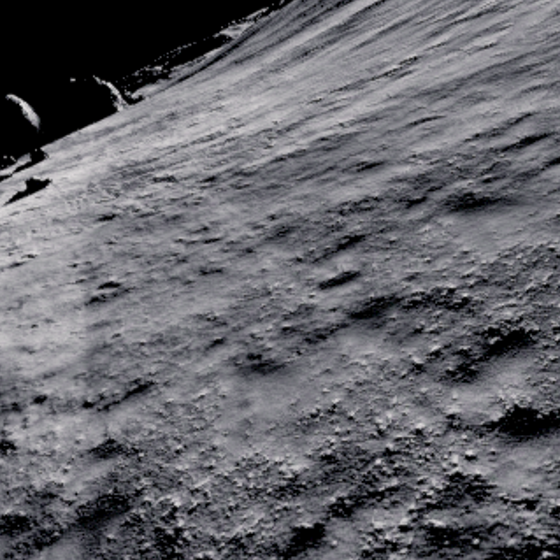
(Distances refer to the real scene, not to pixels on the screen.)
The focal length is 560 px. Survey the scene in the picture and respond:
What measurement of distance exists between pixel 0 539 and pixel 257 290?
15.4 feet

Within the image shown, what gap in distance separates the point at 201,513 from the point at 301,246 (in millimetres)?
5153

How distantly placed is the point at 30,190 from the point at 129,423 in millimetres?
29046

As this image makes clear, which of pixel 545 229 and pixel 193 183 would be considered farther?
pixel 193 183

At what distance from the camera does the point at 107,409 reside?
376 inches

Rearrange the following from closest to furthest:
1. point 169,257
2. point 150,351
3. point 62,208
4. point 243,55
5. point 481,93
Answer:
point 150,351 < point 481,93 < point 169,257 < point 62,208 < point 243,55

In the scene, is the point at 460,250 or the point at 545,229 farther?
the point at 460,250

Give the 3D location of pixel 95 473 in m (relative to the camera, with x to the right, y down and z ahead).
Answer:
(-2.36, 2.44, 8.43)

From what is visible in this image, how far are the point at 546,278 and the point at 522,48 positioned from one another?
31.7ft

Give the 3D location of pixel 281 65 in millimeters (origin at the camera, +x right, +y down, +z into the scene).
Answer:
(148, -15856, 39586)

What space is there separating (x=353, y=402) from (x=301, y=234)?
4.98 m

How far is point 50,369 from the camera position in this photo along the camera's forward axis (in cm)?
1168

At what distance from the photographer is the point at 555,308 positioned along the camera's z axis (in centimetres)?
603

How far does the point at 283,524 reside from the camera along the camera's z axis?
6.01 m

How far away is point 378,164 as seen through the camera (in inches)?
472

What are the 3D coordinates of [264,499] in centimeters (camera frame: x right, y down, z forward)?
(-11, 219, 639)

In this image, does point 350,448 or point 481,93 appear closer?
point 350,448

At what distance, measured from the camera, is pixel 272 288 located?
390 inches

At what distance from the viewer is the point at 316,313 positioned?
8.59 m

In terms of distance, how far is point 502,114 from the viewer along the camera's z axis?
1061 centimetres

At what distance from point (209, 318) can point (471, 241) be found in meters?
4.70

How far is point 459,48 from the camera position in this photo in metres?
16.6

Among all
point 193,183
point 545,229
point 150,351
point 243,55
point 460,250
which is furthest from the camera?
point 243,55
